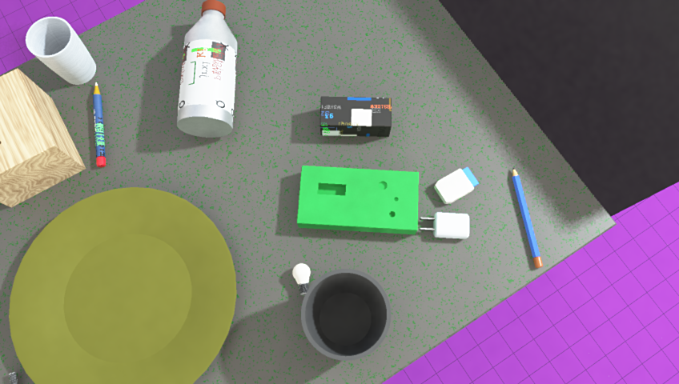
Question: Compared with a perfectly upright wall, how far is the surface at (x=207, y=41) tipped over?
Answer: about 83 deg

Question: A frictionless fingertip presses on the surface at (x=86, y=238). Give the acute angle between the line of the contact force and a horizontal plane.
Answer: about 72 deg

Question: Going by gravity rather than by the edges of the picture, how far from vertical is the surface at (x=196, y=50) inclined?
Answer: about 74 deg

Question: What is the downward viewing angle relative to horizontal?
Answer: about 74 deg

